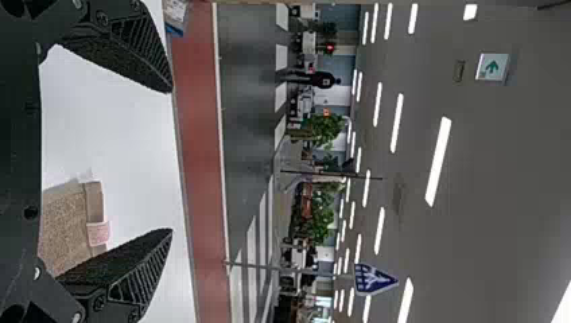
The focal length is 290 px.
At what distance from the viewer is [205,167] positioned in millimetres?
2824

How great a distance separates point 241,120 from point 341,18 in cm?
999.5

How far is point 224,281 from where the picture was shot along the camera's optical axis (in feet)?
12.00

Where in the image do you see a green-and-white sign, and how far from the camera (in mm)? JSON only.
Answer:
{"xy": [492, 66], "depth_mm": 2552}

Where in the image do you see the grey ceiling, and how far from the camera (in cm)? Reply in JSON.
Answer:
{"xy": [512, 167], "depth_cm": 247.0}

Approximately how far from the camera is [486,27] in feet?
9.80

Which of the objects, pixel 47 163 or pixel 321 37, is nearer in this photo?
pixel 47 163

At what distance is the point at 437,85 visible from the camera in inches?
166.49

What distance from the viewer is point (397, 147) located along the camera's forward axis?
6116 millimetres

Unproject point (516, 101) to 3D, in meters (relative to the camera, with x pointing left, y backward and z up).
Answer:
(-1.974, -2.468, 0.502)

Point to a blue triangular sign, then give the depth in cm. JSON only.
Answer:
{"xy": [373, 279], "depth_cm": 319.9}

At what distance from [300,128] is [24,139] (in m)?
9.13

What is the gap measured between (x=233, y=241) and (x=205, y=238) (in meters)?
1.07

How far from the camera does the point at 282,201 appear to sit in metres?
8.36

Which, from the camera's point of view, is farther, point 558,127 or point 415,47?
point 415,47

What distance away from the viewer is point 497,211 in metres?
2.64

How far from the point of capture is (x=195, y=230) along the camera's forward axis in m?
2.73

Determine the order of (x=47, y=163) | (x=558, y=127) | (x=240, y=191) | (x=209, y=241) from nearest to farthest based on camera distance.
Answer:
(x=47, y=163) < (x=558, y=127) < (x=209, y=241) < (x=240, y=191)

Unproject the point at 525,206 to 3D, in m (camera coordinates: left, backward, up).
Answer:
(-1.905, -2.288, -0.368)

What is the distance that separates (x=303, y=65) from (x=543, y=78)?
9.77 m
